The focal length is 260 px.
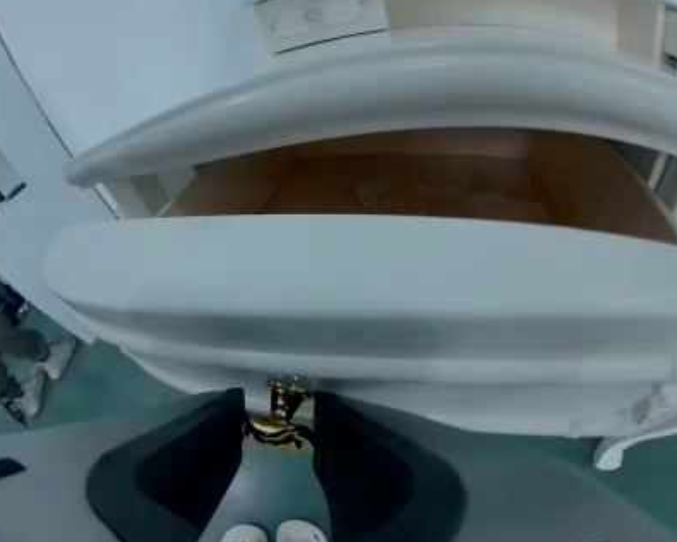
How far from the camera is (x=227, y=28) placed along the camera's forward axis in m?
0.363

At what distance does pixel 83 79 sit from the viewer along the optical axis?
0.430 metres

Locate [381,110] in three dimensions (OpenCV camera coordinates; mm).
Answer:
(18, -60, 90)

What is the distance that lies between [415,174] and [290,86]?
0.197 m

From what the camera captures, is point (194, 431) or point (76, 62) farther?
point (76, 62)

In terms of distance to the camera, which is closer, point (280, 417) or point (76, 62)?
point (280, 417)

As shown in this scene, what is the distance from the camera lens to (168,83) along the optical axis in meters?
0.457

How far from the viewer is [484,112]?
0.086 m

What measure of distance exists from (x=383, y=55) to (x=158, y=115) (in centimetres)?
11.5

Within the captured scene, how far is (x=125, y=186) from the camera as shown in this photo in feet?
0.617

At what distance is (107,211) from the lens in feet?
2.998

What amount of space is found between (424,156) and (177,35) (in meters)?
0.589

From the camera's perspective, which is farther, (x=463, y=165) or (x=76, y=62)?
(x=76, y=62)

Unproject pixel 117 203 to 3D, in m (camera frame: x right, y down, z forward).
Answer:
(-0.233, -0.073, 0.207)

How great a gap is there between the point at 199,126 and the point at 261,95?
0.035 metres

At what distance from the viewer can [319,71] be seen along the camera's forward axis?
0.271 ft

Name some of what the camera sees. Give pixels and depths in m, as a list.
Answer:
- small brass knob [278, 419]: 0.098 m

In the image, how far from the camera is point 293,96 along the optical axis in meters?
0.087
